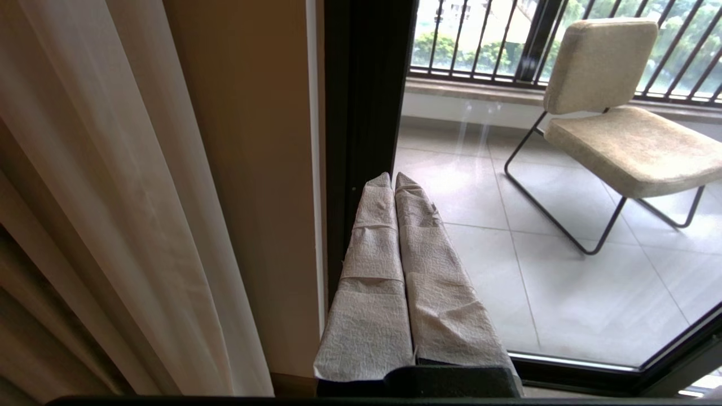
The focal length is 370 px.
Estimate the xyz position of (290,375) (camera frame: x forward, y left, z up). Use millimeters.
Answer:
(1038, 206, -456)

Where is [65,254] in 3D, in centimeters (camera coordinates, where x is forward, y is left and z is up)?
(52.1, 43.1, -5.6)

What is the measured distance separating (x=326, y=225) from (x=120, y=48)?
1.536 ft

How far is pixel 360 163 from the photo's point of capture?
0.689 m

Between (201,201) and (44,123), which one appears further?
(201,201)

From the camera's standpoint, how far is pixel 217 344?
656mm

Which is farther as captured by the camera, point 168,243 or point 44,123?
point 168,243

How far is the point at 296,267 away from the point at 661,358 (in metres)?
1.074

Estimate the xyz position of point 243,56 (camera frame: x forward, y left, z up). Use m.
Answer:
(0.440, 0.145, 0.193)

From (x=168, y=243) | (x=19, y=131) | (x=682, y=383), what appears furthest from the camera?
(x=682, y=383)

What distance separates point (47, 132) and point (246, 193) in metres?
0.267

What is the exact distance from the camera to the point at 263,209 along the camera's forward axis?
611 millimetres

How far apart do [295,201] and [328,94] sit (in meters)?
0.176

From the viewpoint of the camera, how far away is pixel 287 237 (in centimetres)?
65.5

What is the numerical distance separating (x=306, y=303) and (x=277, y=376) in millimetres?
389

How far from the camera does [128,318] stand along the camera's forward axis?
62.1 centimetres

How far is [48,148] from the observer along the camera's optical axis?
37.2 centimetres

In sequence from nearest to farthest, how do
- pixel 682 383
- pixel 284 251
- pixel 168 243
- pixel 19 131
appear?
pixel 19 131, pixel 168 243, pixel 284 251, pixel 682 383

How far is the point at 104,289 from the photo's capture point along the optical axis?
57.3 centimetres

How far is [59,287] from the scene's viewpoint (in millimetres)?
529

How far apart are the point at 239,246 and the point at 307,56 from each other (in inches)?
15.23

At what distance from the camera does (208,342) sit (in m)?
0.653
